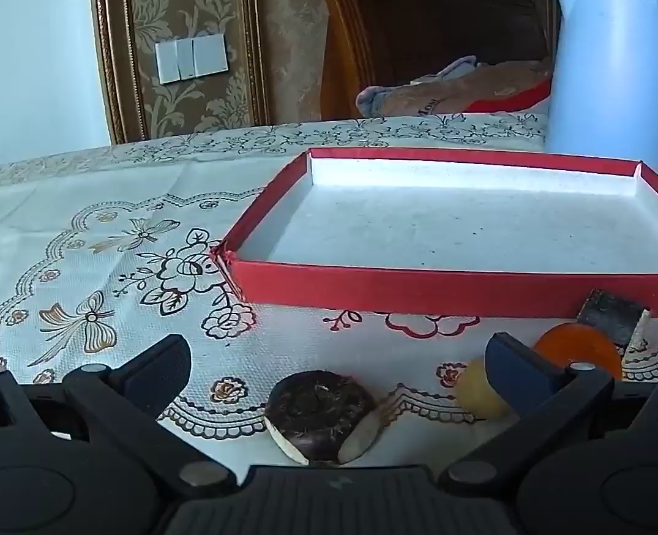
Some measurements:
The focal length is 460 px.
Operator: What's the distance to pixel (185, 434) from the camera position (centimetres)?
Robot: Around 18.7 centimetres.
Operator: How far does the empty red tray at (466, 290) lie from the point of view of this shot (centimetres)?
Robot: Around 22.6 centimetres.
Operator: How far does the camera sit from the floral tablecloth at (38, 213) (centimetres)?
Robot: Around 38.7 centimetres.
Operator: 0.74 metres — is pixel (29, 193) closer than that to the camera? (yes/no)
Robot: Yes.
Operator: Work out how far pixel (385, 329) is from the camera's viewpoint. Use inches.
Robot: Around 9.5 inches.
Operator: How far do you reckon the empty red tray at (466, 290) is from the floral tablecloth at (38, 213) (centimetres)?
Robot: Around 39.7 centimetres.
